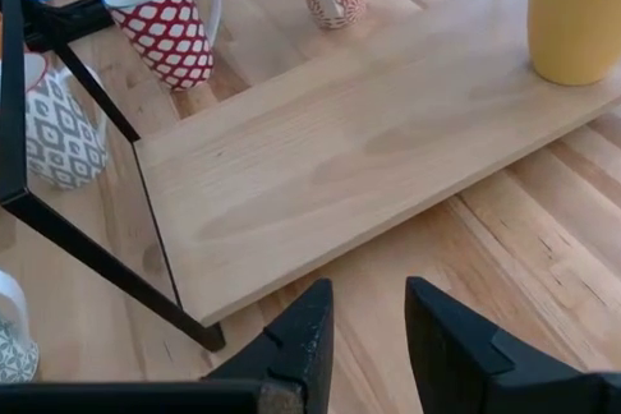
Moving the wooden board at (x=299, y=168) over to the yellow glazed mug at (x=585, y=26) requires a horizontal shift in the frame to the right.
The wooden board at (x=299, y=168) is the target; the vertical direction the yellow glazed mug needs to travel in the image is down.
